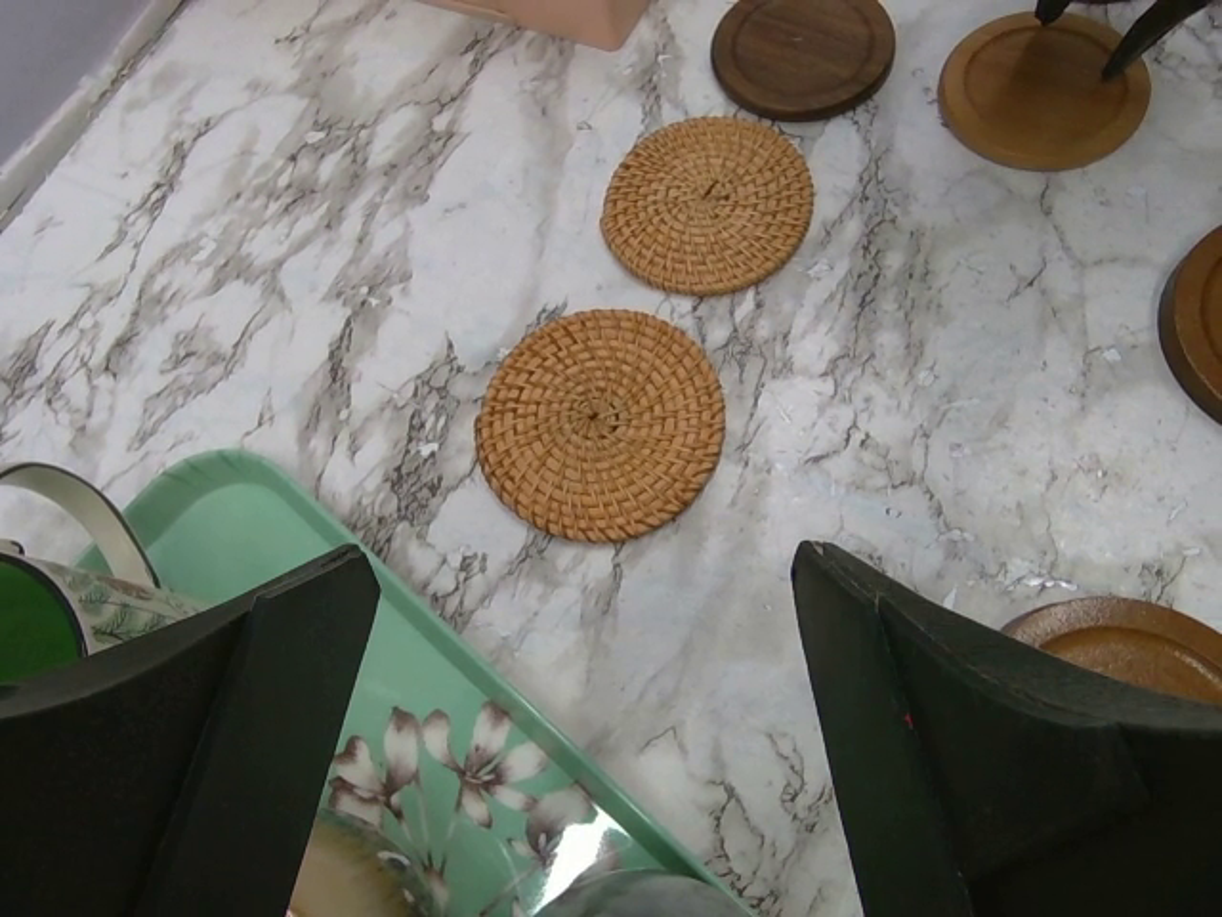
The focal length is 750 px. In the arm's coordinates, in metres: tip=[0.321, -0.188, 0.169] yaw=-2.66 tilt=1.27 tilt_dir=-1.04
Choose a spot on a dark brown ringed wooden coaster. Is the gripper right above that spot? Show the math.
Dark brown ringed wooden coaster: pixel (1142, 644)
Where the gripper would land: (664, 664)
Offset right in the image ≈ 0.168 m
Offset up in the image ≈ 0.000 m
Image right, in the arm's axes = (cos(yaw), sin(yaw)) = (cos(-2.66), sin(-2.66)) = (-0.886, -0.463)
Image up, in the arm's axes = (-sin(yaw), cos(yaw)) = (0.463, -0.886)
Move = offset right * image right + offset up * image up = 0.168 * (-0.886, -0.463) + 0.000 * (0.463, -0.886) = (-0.149, -0.078) m
Target = tip + move = (0.321, -0.188) + (-0.149, -0.078) = (0.172, -0.266) m
Distance to move = sqrt((-0.149)^2 + (-0.078)^2) = 0.168 m
Lined up (within 0.02 m)? 0.168 >= 0.02, so no
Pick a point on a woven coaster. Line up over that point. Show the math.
Woven coaster: pixel (600, 428)
Where the gripper would land: (664, 664)
Offset right in the image ≈ -0.023 m
Offset up in the image ≈ 0.097 m
Image right, in the arm's axes = (cos(yaw), sin(yaw)) = (cos(-2.66), sin(-2.66)) = (-0.886, -0.463)
Image up, in the arm's axes = (-sin(yaw), cos(yaw)) = (0.463, -0.886)
Move = offset right * image right + offset up * image up = -0.023 * (-0.886, -0.463) + 0.097 * (0.463, -0.886) = (0.065, -0.075) m
Target = tip + move = (0.321, -0.188) + (0.065, -0.075) = (0.386, -0.263) m
Distance to move = sqrt(0.065^2 + (-0.075)^2) = 0.099 m
Already lined up (within 0.02 m)? 0.099 >= 0.02, so no
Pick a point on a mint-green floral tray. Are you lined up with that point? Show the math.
Mint-green floral tray: pixel (447, 759)
Where the gripper would land: (664, 664)
Offset right in the image ≈ -0.084 m
Offset up in the image ≈ -0.034 m
Image right, in the arm's axes = (cos(yaw), sin(yaw)) = (cos(-2.66), sin(-2.66)) = (-0.886, -0.463)
Image up, in the arm's axes = (-sin(yaw), cos(yaw)) = (0.463, -0.886)
Move = offset right * image right + offset up * image up = -0.084 * (-0.886, -0.463) + (-0.034) * (0.463, -0.886) = (0.059, 0.069) m
Target = tip + move = (0.321, -0.188) + (0.059, 0.069) = (0.380, -0.119) m
Distance to move = sqrt(0.059^2 + 0.069^2) = 0.091 m
Lined up (within 0.02 m)? 0.091 >= 0.02, so no
